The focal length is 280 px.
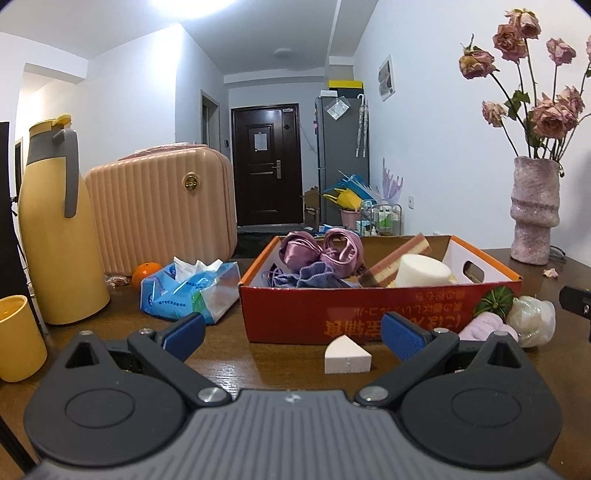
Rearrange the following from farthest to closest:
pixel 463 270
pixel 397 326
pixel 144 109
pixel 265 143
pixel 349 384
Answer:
1. pixel 265 143
2. pixel 144 109
3. pixel 463 270
4. pixel 349 384
5. pixel 397 326

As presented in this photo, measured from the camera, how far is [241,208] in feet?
15.292

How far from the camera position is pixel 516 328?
0.211 meters

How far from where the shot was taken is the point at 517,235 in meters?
0.480

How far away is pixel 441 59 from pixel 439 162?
1.866 feet

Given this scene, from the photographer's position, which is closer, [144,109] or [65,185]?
[65,185]

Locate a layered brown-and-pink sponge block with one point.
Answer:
(400, 253)

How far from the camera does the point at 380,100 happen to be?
2.146 metres

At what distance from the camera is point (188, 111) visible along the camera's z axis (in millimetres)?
2598

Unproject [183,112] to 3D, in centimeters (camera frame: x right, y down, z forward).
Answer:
(-115.2, -140.0, 247.8)

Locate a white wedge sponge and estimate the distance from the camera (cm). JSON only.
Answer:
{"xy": [347, 356], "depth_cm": 23.0}

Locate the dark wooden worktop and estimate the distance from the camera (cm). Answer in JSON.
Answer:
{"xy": [258, 362], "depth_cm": 25.5}

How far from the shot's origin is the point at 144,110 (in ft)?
7.348

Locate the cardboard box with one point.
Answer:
(380, 314)

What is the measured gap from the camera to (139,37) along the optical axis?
2011mm

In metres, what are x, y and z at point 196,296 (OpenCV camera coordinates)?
(-0.120, 0.061, 0.321)

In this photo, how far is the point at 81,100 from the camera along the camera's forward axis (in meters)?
2.169

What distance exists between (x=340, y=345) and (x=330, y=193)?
8.617ft

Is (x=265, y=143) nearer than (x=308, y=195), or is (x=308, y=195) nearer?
(x=308, y=195)

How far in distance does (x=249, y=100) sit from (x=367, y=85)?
92.84 inches

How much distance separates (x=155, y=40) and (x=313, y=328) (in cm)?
323.7

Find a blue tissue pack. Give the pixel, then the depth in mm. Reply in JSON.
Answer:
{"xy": [188, 292], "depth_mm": 334}

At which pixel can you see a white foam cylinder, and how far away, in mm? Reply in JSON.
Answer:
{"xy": [423, 271], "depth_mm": 251}
